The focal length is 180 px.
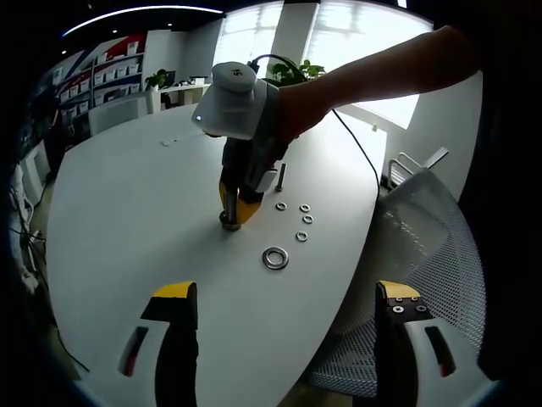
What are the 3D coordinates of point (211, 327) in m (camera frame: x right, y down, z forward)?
(-0.075, 0.132, 0.154)

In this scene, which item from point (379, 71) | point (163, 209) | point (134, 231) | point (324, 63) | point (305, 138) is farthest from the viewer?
point (324, 63)

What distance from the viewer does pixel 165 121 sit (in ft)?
2.07

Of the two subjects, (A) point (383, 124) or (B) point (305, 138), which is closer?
(B) point (305, 138)

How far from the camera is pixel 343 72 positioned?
0.15 meters

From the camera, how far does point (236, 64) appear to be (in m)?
0.12

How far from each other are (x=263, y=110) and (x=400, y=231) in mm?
336

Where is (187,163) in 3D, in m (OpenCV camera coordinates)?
(-0.227, -0.109, 0.390)

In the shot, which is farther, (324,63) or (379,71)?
(324,63)

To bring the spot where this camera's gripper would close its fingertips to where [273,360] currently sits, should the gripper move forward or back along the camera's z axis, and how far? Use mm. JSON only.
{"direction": "forward", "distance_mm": 24}

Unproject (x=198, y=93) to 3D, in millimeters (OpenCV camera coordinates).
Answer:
(-1427, -1996, 2443)

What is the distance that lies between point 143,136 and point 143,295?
0.60 m

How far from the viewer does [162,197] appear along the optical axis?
0.938ft

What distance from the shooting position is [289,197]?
35.8 centimetres

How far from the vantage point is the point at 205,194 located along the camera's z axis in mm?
317

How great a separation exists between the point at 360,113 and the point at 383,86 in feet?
8.60

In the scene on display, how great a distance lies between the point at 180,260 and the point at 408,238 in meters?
0.39

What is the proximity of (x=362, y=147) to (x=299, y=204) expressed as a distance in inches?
26.07

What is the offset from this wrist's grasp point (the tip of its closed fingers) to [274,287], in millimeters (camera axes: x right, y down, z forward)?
(-10, 43, 95)

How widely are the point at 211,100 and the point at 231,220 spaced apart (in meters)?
0.17

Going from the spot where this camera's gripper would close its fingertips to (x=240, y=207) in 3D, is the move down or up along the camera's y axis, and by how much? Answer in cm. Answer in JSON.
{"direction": "up", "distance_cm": 5.9}

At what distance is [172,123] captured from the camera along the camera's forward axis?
62.2 centimetres

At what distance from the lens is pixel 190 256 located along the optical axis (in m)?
0.22

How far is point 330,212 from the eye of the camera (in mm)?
350

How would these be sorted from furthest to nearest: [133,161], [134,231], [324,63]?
[324,63]
[133,161]
[134,231]

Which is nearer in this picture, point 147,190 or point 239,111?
point 239,111

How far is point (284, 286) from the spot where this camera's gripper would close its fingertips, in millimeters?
108
